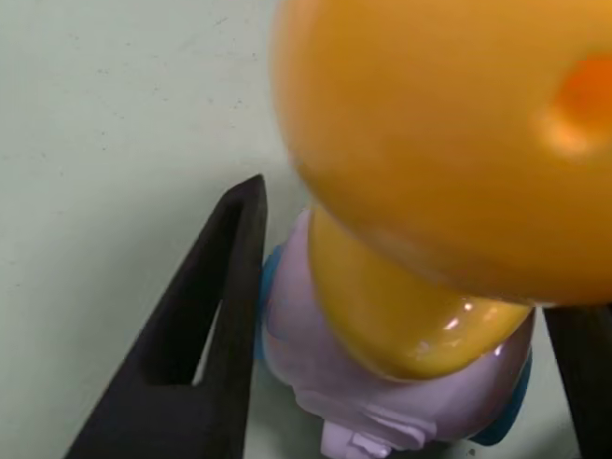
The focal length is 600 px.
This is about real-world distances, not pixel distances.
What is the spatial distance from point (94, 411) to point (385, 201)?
0.052 m

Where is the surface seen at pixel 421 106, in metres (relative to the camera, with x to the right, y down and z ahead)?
(0.009, -0.009, 0.046)

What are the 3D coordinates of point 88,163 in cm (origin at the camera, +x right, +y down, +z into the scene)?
(-5.3, -1.6, 15.1)

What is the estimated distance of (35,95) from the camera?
0.157 m

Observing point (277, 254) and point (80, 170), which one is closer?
point (277, 254)

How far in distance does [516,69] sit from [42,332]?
125 millimetres

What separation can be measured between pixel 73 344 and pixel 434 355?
0.084 meters

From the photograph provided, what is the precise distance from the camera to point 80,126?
15.4 cm

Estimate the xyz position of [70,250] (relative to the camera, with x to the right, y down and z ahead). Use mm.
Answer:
(-55, 5, 144)

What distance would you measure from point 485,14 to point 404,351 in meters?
0.063

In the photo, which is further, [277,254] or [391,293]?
[277,254]

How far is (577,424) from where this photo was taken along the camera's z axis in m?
0.100

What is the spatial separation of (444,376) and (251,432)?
0.166 feet

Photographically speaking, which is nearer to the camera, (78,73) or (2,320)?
(2,320)

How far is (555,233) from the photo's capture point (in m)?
0.048

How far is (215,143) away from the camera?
153mm

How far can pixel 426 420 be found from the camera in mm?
105

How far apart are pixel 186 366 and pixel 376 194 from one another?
5.6 cm

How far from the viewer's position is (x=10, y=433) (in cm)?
13.1

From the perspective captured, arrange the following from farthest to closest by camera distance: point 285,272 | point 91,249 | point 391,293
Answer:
point 91,249 → point 285,272 → point 391,293

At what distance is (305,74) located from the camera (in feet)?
0.171

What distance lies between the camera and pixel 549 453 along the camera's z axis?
5.10 inches

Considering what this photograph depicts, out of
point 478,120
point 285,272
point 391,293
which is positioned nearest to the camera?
point 478,120
